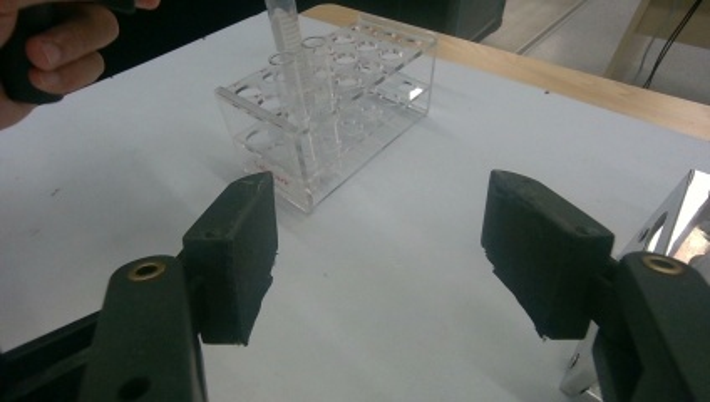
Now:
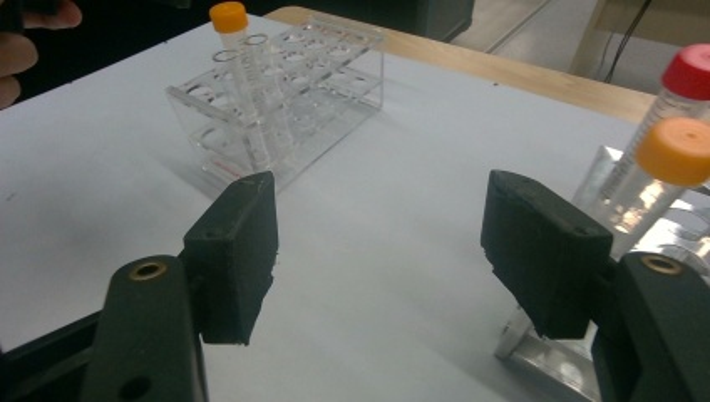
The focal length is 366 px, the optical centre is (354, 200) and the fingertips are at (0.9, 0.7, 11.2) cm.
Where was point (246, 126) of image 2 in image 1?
[299, 132]
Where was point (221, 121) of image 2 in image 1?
[273, 125]
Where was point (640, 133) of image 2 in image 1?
out of view
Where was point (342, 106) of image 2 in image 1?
[390, 111]
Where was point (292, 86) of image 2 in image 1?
[344, 90]
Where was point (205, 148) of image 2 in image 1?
[249, 150]
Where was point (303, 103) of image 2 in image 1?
[350, 106]
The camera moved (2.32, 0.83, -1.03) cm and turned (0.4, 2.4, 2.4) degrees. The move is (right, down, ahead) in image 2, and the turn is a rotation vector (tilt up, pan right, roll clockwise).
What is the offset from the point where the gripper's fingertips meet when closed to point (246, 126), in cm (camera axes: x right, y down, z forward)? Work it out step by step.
In image 1: (299, 132)
Lens distortion: small
With the camera's turn undone = (299, 132) rotated by (-0.4, -2.4, -2.4) degrees = (281, 137)
Disparity in x = 281 - 246 = 35 px
Pixels from centre = 281 - 354 = -73 px
Depth = (focal length * move right - pixels from centre * move ahead) / disparity = (366 * 2.32 - (-73) * (-1.03)) / 35 = (849.12 - 75.19) / 35 = 773.93 / 35 = 22.1 cm
Right of the camera = (x - centre x) * depth / focal length = (246 - 354) * 22.1 / 366 = -6.5 cm
Down from the camera = (y - centre y) * depth / focal length = (126 - 200) * 22.1 / 366 = -4.5 cm
Offset = (right, down, depth) - fingertips = (-6.5, -4.5, 22.1) - (0.9, 0.7, 11.2) = (-7.4, -5.2, 10.9) cm
If I closed now, would that point be between the fingertips? no
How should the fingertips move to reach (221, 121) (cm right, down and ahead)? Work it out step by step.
In image 1: (273, 125)
Lens distortion: small
With the camera's turn undone = (273, 125) rotated by (-0.4, -2.4, -2.4) degrees = (254, 131)
Disparity in x = 254 - 221 = 33 px
Pixels from centre = 254 - 354 = -100 px
Depth = (focal length * move right - pixels from centre * move ahead) / disparity = (366 * 2.32 - (-100) * (-1.03)) / 33 = (849.12 - 103) / 33 = 746.12 / 33 = 22.6 cm
Right of the camera = (x - centre x) * depth / focal length = (221 - 354) * 22.6 / 366 = -8.2 cm
Down from the camera = (y - centre y) * depth / focal length = (121 - 200) * 22.6 / 366 = -4.9 cm
Offset = (right, down, depth) - fingertips = (-8.2, -4.9, 22.6) - (0.9, 0.7, 11.2) = (-9.1, -5.6, 11.4) cm
If I closed now, would that point be between the fingertips? no
